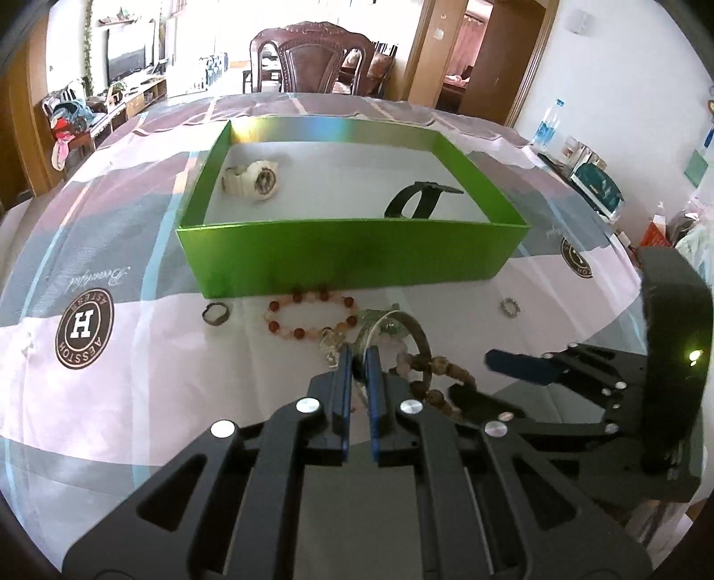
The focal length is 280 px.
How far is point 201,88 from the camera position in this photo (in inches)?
118.76

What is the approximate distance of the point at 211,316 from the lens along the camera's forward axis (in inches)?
7.22

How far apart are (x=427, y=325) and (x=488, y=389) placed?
0.242 ft

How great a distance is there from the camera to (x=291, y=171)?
0.32 meters

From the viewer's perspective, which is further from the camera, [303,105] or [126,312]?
[303,105]

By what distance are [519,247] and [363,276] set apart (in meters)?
0.24

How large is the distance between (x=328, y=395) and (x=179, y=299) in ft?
0.55

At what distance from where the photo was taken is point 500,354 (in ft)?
0.57

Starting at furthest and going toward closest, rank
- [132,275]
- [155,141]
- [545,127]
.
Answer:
1. [545,127]
2. [155,141]
3. [132,275]

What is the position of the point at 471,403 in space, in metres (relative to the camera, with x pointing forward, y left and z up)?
(0.141, -0.067, -0.071)

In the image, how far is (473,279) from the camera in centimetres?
25.4

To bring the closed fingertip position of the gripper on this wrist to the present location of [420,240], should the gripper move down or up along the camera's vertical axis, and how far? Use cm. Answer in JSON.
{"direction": "up", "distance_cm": 6.5}

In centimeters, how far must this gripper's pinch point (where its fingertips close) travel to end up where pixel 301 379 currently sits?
6.2

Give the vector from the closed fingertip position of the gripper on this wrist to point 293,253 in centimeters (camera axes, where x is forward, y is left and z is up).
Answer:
(4.3, 4.1, 5.4)

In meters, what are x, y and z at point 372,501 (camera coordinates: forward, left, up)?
(0.127, -0.009, -0.132)

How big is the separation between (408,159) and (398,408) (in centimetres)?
34.7

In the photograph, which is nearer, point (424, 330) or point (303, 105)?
point (424, 330)

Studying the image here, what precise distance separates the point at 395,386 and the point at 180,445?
143 mm

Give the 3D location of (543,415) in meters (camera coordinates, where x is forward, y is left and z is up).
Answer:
(0.176, -0.160, -0.114)

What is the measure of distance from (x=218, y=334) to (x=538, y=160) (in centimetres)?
82.4

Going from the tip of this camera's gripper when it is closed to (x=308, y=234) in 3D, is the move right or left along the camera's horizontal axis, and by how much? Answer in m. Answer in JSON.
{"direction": "left", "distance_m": 0.029}

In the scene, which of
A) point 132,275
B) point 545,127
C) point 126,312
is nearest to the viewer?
point 126,312

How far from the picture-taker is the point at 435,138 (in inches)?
13.00

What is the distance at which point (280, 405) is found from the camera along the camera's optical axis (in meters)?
0.16

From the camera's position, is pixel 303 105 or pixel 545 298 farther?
pixel 303 105

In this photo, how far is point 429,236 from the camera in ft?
0.62

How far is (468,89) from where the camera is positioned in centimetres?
253.6
